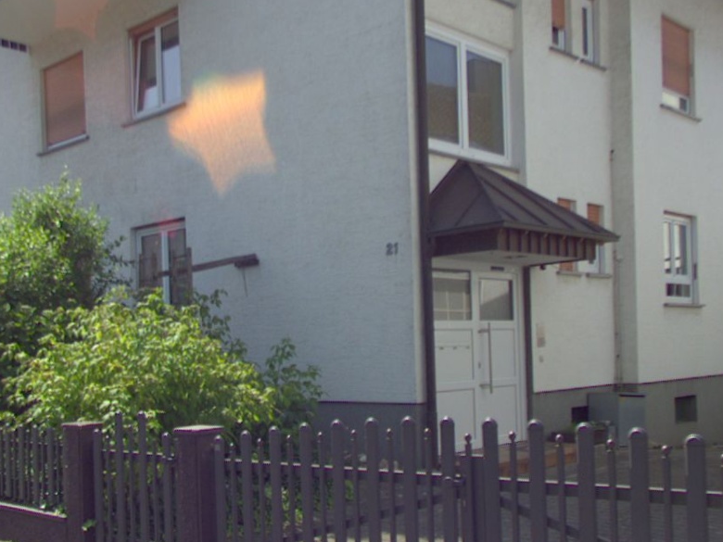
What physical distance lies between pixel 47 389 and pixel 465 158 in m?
5.72

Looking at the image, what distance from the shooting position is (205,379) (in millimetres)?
7619

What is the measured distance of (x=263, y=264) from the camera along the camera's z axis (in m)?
11.1

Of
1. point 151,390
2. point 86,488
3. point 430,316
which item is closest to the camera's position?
point 86,488

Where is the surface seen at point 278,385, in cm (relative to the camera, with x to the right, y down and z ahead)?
(-83, 111, 919)

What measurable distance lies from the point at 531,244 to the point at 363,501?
3.36m

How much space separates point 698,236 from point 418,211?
6717mm

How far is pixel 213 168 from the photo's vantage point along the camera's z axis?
11690 millimetres

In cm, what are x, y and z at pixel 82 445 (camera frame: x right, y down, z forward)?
(-199, 120, 634)

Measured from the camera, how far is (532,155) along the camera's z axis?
38.9ft

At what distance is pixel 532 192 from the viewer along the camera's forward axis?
436 inches

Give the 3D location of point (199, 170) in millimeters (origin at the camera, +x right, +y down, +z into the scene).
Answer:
(-2080, -1250, 11864)

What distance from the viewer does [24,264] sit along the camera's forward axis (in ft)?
28.8

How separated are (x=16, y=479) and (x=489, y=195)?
5447mm

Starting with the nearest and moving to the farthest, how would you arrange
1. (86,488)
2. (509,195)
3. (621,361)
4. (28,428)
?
(86,488) < (28,428) < (509,195) < (621,361)

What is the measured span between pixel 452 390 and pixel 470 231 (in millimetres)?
1806

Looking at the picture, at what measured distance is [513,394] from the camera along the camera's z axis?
11.4 metres

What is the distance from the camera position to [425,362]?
976 cm

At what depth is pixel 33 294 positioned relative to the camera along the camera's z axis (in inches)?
343

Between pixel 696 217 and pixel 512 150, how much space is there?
4.47 m

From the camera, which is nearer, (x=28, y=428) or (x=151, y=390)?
(x=151, y=390)

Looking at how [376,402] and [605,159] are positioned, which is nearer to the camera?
[376,402]

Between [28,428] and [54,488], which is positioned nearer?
[54,488]
